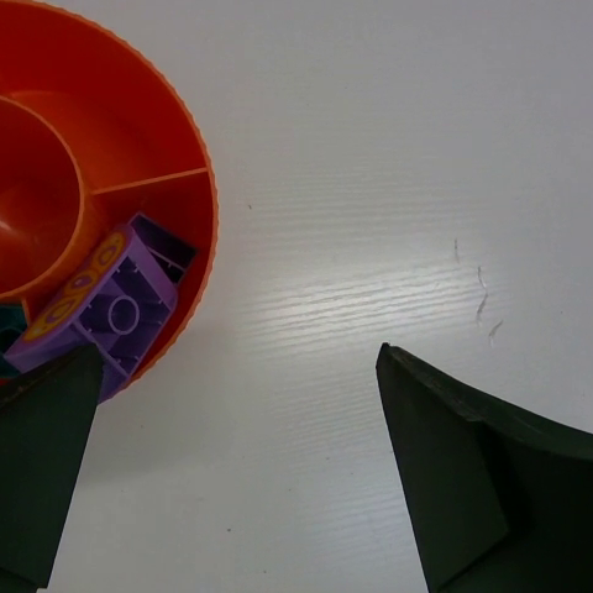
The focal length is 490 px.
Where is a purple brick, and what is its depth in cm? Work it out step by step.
Position in the image: (115, 308)
Edges: (63, 288), (142, 357)
Size in pixels = sqrt((142 - 63)^2 + (357 - 288)^2) = 105 px
True size: about 3.4 cm
Distance = focal length * true size / size in pixels = 490 * 3.4 / 105 = 15.9 cm
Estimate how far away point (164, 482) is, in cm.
26.3
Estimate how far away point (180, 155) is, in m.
0.20
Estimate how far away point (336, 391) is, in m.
0.28
